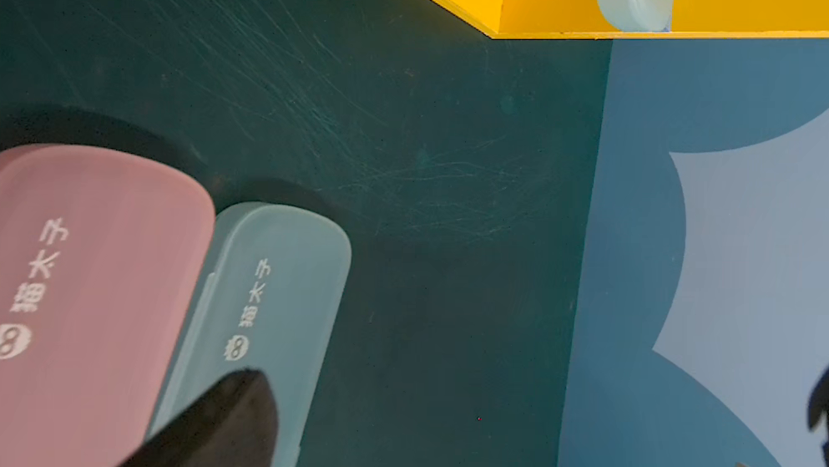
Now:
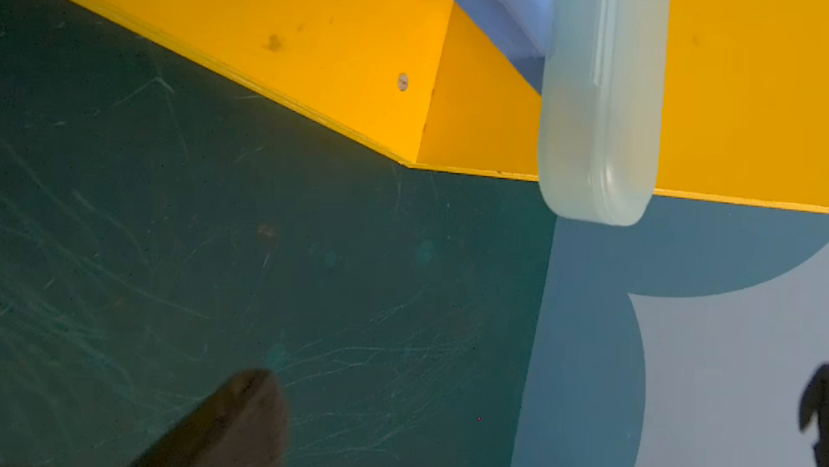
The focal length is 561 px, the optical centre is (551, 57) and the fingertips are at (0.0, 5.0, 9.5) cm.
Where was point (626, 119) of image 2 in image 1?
out of view
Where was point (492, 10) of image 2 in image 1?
out of view
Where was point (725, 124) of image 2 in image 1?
out of view
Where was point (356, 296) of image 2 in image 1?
[466, 127]
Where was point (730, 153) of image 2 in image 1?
[730, 0]
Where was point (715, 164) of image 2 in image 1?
[719, 9]
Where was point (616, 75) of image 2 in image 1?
out of view
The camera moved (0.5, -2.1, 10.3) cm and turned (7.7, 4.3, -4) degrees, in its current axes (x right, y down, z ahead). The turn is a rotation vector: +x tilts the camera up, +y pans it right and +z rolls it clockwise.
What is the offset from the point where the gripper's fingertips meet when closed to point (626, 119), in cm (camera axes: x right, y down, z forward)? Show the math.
In image 1: out of view, so can't triangulate
Depth by eye ≈ 15.9 cm
Right of the camera ≈ 2.1 cm
Down from the camera ≈ 1.6 cm
From the fingertips = (right, down, depth) − fingertips = (2.1, 1.6, 15.9) − (0.0, 5.0, 9.5) = (2.1, -3.4, 6.4) cm
Would the fingertips close on that exact spot? no
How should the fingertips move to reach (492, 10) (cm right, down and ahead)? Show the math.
In image 1: out of view, so can't triangulate
Depth by eye ≈ 13.1 cm
Right of the camera = (x − centre x) × depth / focal length = (492 − 551) × 13.1 / 561 = -1.4 cm
Down from the camera = (y − centre y) × depth / focal length = (10 − 57) × 13.1 / 561 = -1.1 cm
From the fingertips = (right, down, depth) − fingertips = (-1.4, -1.1, 13.1) − (0.0, 5.0, 9.5) = (-1.4, -6.1, 3.6) cm
Would the fingertips close on that exact spot? no
